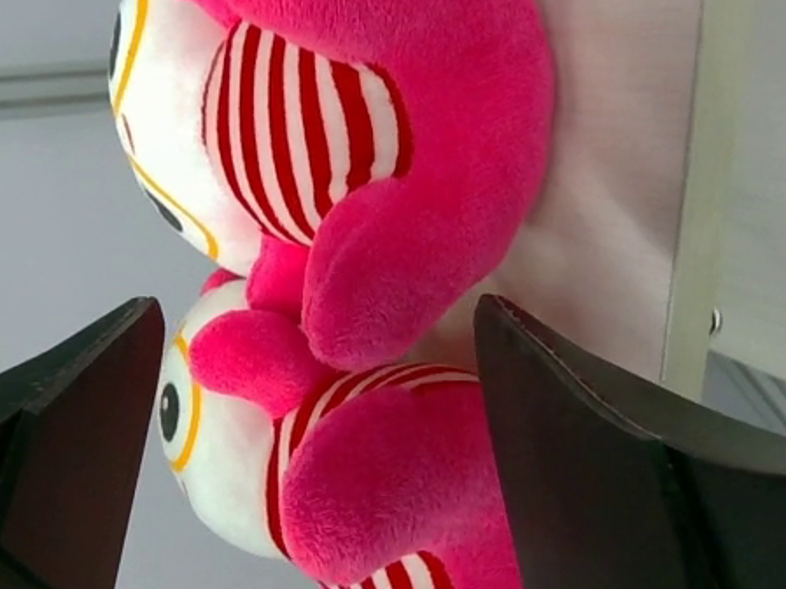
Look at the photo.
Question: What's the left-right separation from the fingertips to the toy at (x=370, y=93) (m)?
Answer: 0.012 right

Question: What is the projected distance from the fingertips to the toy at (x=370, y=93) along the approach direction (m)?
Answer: 0.042

